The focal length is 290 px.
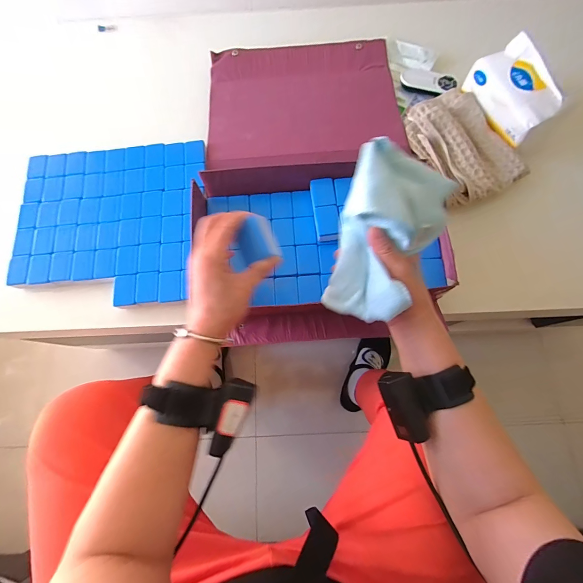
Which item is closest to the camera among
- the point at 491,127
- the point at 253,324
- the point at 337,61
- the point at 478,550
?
the point at 478,550

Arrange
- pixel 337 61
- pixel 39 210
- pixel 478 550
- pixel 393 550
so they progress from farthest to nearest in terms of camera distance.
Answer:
pixel 337 61, pixel 39 210, pixel 393 550, pixel 478 550

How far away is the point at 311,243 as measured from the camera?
0.48m

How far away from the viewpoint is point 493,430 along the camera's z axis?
299mm

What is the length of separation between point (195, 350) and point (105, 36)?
2.696ft

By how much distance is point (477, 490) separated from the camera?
0.28m

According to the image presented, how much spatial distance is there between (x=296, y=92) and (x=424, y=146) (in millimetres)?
265

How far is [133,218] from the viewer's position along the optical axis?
0.51m

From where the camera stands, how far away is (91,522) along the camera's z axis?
0.729 ft

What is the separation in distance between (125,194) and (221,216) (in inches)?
12.19

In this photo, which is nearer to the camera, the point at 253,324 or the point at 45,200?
the point at 253,324

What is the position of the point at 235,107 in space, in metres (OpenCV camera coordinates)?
(-0.110, -0.361, 0.578)

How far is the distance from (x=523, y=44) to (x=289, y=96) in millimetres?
405

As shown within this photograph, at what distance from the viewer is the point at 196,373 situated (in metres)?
0.28

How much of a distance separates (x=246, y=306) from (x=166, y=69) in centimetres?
65.4

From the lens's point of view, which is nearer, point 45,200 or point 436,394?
point 436,394

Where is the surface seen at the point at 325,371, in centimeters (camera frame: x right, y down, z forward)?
(18.8, 44.1, 162.4)

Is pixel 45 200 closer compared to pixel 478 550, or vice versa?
pixel 478 550

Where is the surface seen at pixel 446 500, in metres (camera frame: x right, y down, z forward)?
(0.160, 0.216, 0.305)

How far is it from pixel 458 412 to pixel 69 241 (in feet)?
2.02

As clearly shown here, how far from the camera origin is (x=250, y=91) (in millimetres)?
585

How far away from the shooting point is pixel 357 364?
778 mm

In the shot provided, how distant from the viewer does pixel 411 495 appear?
0.33 meters
